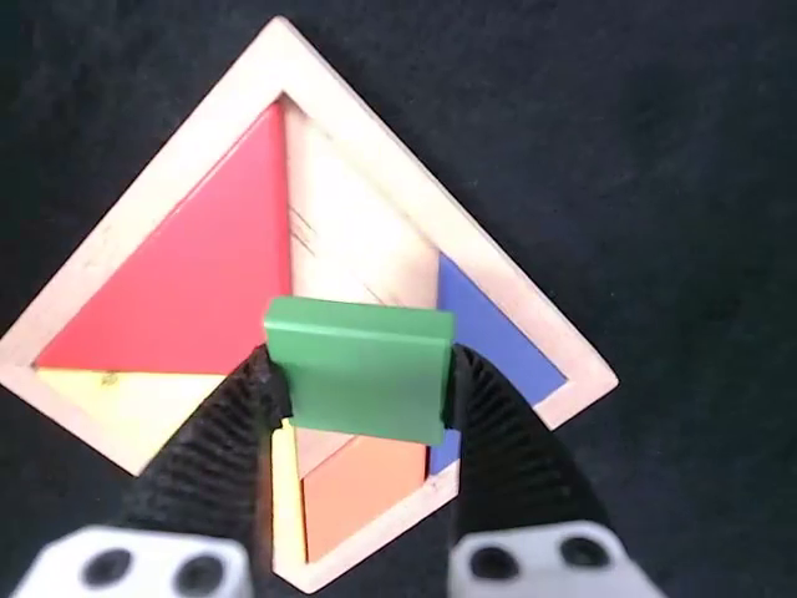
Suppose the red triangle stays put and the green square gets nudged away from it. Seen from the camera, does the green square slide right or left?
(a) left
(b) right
b
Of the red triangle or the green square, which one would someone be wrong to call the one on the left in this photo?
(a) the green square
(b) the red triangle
a
